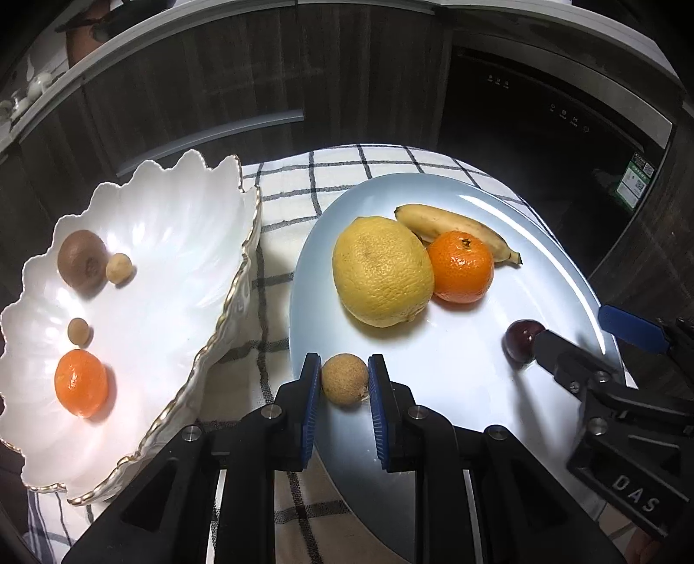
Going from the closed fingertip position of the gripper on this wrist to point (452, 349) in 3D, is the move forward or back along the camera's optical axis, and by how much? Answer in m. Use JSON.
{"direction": "forward", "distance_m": 0.021}

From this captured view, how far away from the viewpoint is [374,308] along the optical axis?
0.13 m

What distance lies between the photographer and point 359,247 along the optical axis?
0.429ft

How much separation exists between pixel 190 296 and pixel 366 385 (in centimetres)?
14.1

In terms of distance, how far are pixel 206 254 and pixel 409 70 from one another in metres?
0.74

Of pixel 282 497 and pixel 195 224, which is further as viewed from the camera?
pixel 195 224

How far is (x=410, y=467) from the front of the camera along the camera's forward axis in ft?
0.21

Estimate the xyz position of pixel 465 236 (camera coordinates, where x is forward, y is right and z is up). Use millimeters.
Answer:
(152, 76, 36)

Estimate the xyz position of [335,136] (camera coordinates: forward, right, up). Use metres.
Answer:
(0.671, -0.026, 0.457)

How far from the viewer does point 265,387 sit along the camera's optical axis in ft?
0.46

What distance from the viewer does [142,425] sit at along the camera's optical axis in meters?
0.11

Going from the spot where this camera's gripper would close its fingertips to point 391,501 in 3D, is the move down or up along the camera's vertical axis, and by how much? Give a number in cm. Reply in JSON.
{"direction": "down", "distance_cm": 6.2}

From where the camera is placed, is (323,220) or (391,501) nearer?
(391,501)

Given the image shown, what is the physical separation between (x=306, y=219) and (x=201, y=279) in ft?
0.33

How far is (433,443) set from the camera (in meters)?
0.06

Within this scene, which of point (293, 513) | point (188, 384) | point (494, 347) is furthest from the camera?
point (494, 347)

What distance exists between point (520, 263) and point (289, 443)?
8.09 inches

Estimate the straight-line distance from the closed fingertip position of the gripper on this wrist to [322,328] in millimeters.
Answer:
27

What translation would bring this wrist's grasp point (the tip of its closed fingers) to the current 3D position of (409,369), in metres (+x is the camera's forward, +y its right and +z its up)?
(0.015, 0.038, -0.008)

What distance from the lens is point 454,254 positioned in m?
0.15

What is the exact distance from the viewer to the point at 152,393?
0.420 feet

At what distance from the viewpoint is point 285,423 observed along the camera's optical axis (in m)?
0.07

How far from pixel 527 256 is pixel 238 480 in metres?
0.24

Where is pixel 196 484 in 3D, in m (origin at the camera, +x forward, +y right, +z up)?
(0.047, -0.037, -0.048)

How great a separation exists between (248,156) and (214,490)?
785mm

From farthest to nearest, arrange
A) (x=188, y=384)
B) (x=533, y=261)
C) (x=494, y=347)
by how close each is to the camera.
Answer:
(x=533, y=261) → (x=494, y=347) → (x=188, y=384)

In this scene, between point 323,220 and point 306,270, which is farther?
point 323,220
